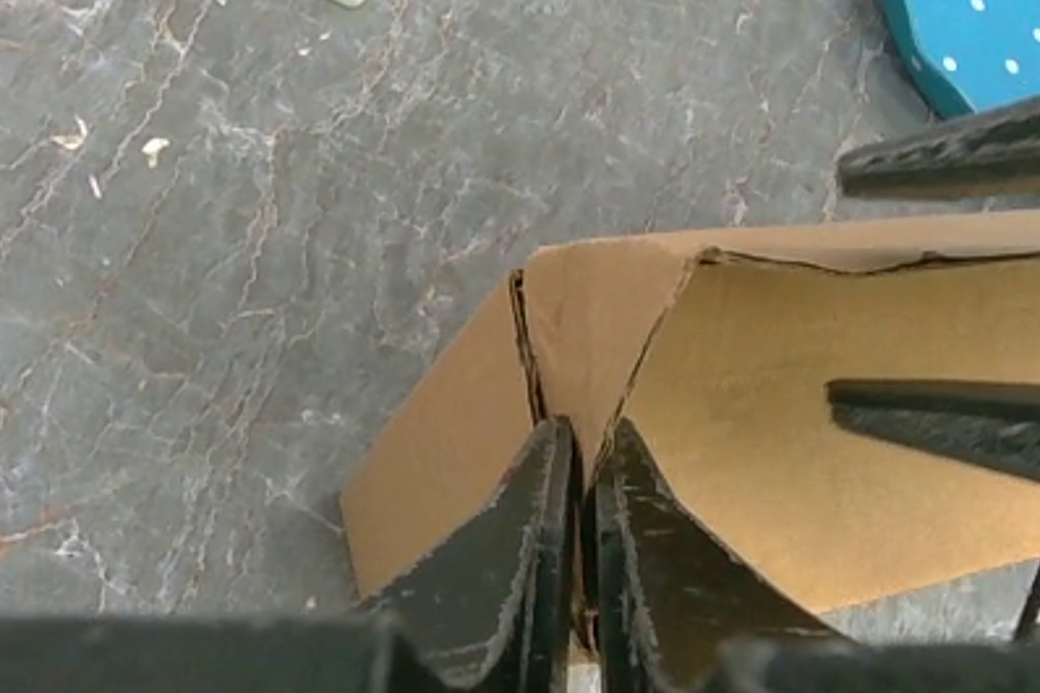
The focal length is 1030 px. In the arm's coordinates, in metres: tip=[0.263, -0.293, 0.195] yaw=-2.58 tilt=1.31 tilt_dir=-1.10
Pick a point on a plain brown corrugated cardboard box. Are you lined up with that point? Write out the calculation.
Plain brown corrugated cardboard box: at (712, 338)
Where the gripper would land, going straight down: (584, 442)
Error right in the picture ≈ 0.025 m
Error up in the picture ≈ 0.023 m
Picture right, in the arm's axes = (cos(yaw), sin(yaw)) = (cos(-2.58), sin(-2.58)) = (-0.846, -0.533)
Picture up, in the arm's axes = (-sin(yaw), cos(yaw)) = (0.533, -0.846)
Move = error right × picture right + error up × picture up = 0.025 × (-0.846, -0.533) + 0.023 × (0.533, -0.846) = (-0.009, -0.033) m
Goal = tip + move = (0.263, -0.293) + (-0.009, -0.033) = (0.254, -0.326) m
Length of the move = √((-0.009)² + (-0.033)²) = 0.034 m
Lined up (within 0.02 m)? 0.034 ≥ 0.02, so no
